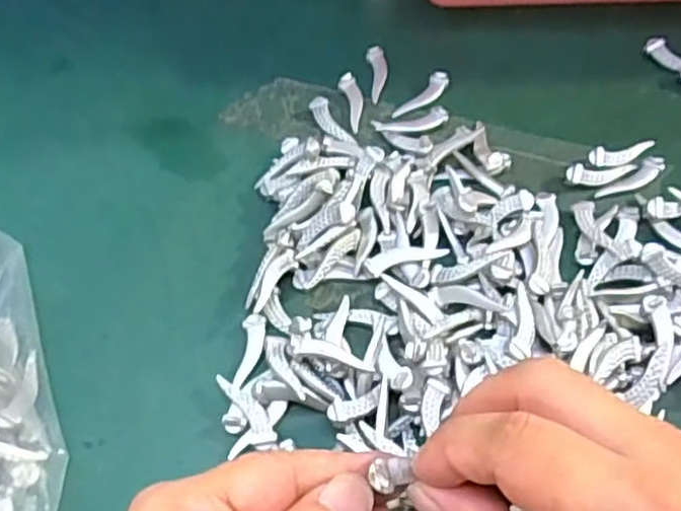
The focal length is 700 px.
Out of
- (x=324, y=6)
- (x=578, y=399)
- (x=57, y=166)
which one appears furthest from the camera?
(x=324, y=6)

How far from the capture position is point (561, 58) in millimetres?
397

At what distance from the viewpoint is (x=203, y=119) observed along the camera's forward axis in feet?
1.298

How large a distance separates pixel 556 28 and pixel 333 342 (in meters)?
0.240

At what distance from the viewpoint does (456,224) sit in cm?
33.4

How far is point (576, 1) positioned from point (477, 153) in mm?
137

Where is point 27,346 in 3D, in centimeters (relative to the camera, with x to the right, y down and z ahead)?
(-14.0, 4.1, 31.9)

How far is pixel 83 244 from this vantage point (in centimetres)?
35.3

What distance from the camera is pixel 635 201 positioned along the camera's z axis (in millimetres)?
339

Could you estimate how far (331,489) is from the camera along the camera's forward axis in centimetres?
20.6

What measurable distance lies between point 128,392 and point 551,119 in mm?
253

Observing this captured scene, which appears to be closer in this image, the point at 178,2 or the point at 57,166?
the point at 57,166

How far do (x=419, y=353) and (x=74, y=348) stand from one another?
15.6cm

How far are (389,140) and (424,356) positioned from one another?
0.426 feet

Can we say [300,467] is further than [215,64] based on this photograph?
No

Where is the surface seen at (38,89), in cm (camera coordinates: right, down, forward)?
(-17.7, -9.7, 41.7)

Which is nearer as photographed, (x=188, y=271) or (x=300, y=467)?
(x=300, y=467)

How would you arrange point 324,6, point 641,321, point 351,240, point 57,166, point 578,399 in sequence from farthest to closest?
point 324,6
point 57,166
point 351,240
point 641,321
point 578,399

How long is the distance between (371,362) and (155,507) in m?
0.117

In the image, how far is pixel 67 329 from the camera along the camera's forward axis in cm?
32.7

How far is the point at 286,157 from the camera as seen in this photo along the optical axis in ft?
1.191

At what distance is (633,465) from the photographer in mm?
168

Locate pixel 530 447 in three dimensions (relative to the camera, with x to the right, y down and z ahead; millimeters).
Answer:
(48, 48, 175)
